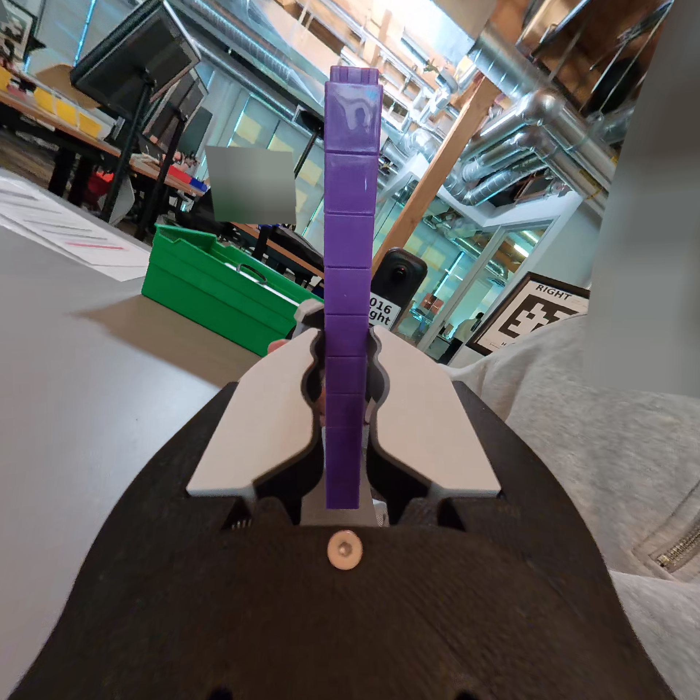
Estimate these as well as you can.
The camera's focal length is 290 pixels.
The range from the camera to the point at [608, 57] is 2416 millimeters.
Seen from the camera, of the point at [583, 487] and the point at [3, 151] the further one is the point at [3, 151].
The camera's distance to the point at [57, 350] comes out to 251 millimeters.
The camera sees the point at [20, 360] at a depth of 223 millimeters.
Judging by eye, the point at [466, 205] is 3976 millimeters from the camera.
